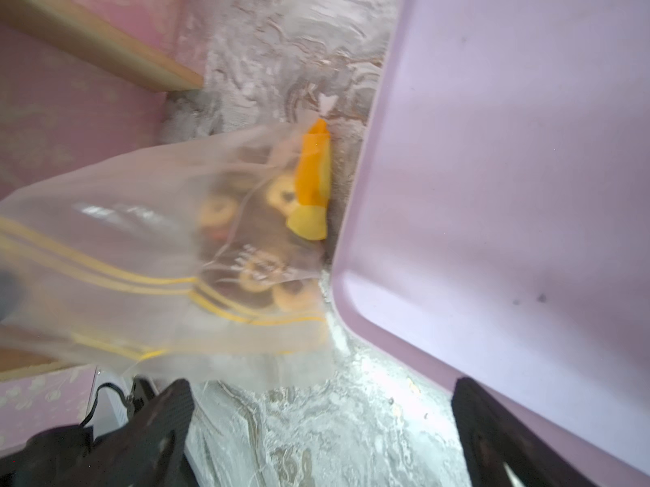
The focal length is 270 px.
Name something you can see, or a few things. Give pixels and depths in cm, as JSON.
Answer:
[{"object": "tray", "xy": [540, 190], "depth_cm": 14.0}]

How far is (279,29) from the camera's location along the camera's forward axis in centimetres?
28.4

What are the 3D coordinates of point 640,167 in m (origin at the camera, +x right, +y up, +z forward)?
(0.134, 0.030, 0.119)

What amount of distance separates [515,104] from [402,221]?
0.083 metres

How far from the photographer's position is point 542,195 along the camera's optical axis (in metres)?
0.139

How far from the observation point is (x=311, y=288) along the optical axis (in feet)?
0.684

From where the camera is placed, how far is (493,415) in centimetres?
8.0

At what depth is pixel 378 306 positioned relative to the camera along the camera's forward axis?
18.8 cm

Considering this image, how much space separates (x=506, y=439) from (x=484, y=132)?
0.464 ft

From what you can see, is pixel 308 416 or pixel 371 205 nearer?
pixel 371 205

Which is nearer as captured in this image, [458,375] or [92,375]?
[458,375]

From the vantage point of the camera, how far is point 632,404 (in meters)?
0.116

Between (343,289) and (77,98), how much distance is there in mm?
532

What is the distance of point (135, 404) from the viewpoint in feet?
1.320

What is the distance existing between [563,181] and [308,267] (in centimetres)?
15.3

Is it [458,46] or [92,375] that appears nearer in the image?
[458,46]

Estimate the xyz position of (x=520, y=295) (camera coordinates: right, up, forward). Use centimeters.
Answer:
(9.9, -2.4, 14.1)

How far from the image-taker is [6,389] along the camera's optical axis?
0.482m
